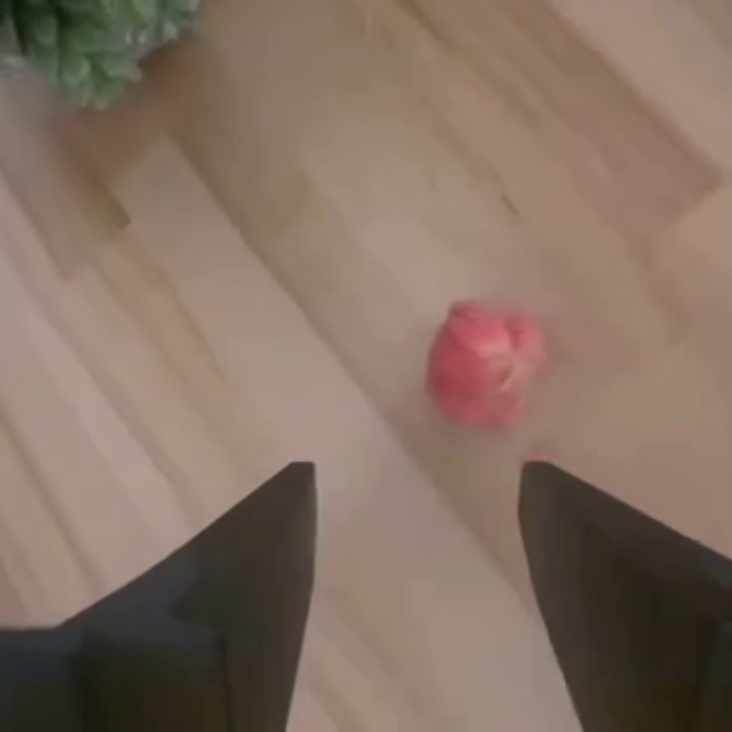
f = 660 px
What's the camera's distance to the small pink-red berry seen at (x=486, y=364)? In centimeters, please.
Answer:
14.7
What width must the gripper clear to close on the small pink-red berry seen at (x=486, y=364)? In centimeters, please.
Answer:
2.4
